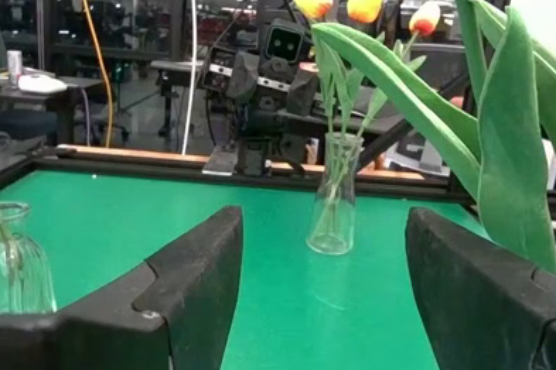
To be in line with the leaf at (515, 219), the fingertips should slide 0.05 metres to the right.
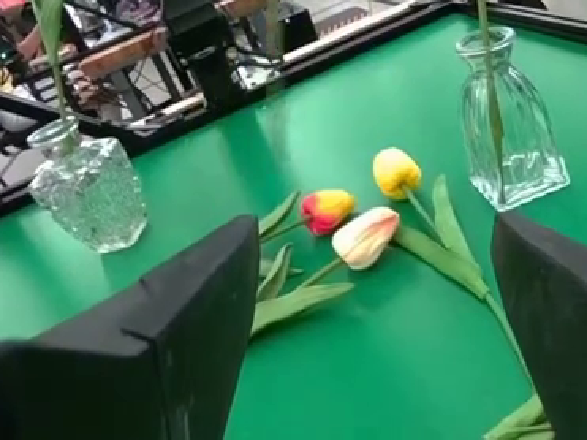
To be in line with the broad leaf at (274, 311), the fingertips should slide 0.04 metres to the left.
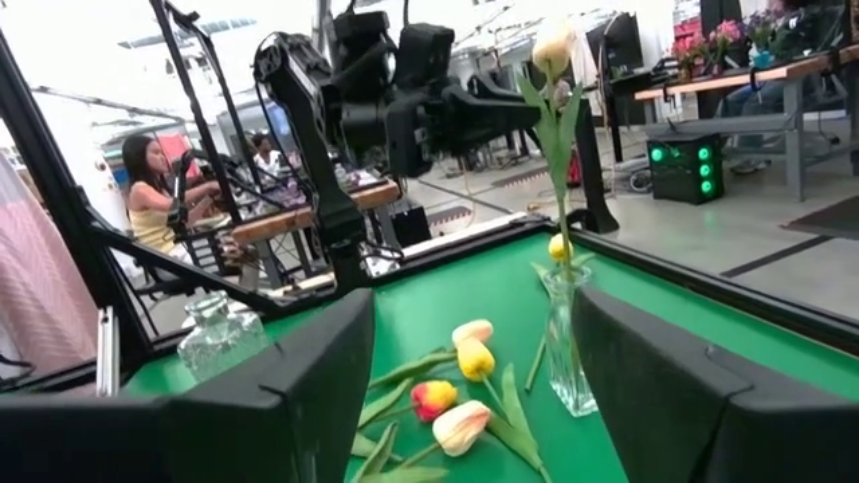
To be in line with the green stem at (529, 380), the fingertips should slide 0.08 metres to the right.
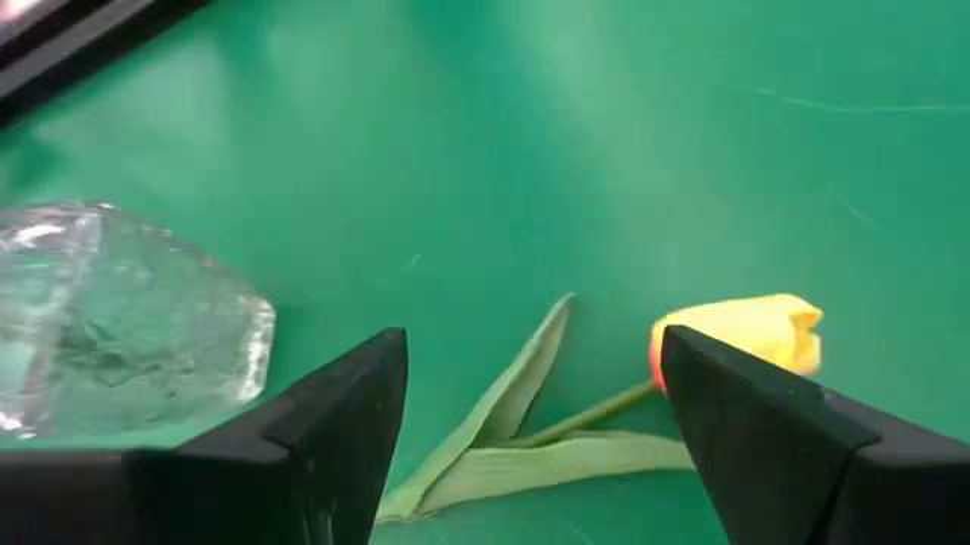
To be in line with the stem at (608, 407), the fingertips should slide 0.03 metres to the right.
